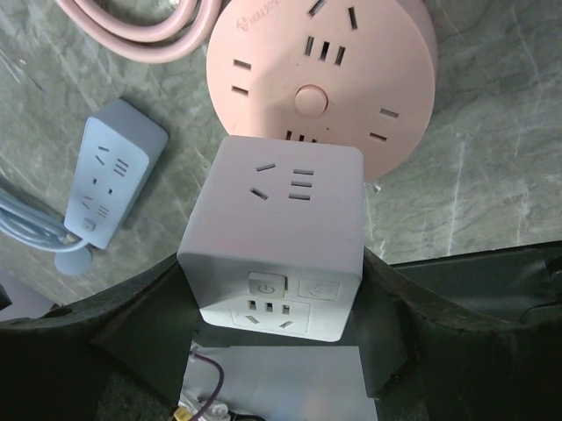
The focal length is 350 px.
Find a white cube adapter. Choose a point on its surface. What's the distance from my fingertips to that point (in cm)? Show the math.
Where the fingertips would meet: at (275, 251), depth: about 14.9 cm
White cube adapter: at (270, 254), depth: about 10.9 cm
Ahead = object depth - fingertip depth = 10.9 - 14.9 = -4.0 cm
Right of the fingertips: about 0.0 cm
Down from the fingertips: about -0.4 cm
Total distance = sqrt(ahead^2 + right^2 + down^2) = sqrt((-4.0)^2 + 0.0^2 + (-0.4)^2) = 4.0 cm
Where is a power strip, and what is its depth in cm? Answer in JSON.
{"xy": [124, 144], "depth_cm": 21.2}
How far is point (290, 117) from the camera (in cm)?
16.0
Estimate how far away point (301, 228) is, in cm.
11.5
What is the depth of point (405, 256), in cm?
24.8
